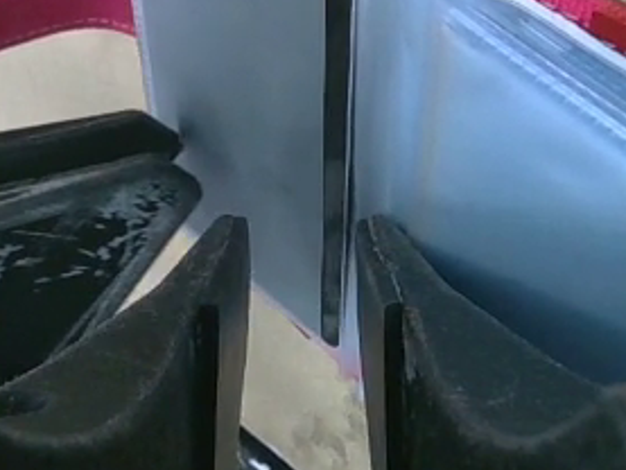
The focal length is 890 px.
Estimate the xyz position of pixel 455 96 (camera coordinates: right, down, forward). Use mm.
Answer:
(19, -18, 114)

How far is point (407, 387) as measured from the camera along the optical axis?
0.280ft

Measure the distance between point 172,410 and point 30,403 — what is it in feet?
0.04

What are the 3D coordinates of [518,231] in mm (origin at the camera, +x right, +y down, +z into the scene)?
(27, -1, 117)

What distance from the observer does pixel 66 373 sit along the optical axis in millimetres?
84

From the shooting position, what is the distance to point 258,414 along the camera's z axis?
25.1 cm

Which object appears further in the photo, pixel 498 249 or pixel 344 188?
pixel 344 188

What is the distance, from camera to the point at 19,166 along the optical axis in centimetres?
16.4

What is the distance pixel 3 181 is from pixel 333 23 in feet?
0.24

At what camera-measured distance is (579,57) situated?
0.10 metres

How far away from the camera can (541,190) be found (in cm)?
11.0

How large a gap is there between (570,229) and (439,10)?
31 millimetres

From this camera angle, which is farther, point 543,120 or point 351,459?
point 351,459

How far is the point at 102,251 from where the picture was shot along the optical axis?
6.32 inches

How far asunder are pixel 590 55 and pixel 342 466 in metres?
0.15

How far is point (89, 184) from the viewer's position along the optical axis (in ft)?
0.50

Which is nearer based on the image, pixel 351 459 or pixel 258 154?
pixel 258 154

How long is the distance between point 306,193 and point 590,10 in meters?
0.07

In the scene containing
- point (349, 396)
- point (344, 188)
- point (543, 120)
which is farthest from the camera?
point (349, 396)

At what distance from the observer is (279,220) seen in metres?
0.17

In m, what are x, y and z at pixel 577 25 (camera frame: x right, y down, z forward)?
(0.029, -0.023, 0.096)

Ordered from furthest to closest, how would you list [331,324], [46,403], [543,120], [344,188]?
[331,324] → [344,188] → [543,120] → [46,403]

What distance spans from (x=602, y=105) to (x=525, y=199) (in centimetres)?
2.0
